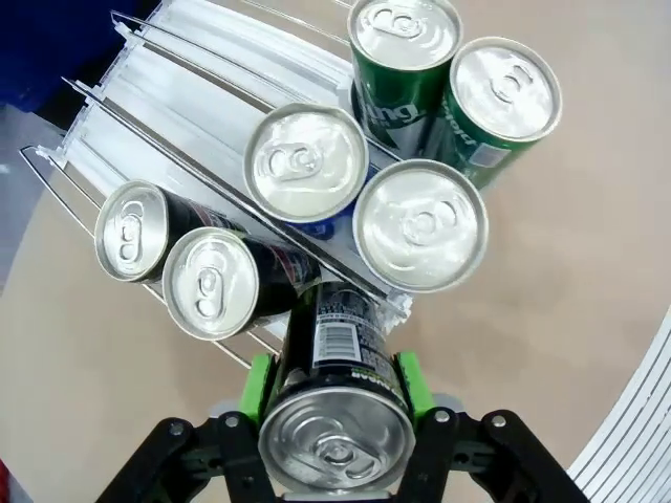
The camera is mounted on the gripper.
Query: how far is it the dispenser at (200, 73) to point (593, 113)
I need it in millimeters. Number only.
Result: 360
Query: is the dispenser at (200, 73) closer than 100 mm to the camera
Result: No.
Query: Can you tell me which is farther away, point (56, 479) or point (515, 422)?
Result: point (56, 479)
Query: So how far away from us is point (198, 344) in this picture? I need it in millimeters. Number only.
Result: 297
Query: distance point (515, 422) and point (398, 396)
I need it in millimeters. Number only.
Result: 37
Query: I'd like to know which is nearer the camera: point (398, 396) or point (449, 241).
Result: point (398, 396)
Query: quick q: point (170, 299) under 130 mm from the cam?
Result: No.
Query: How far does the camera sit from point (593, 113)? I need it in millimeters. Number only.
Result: 270
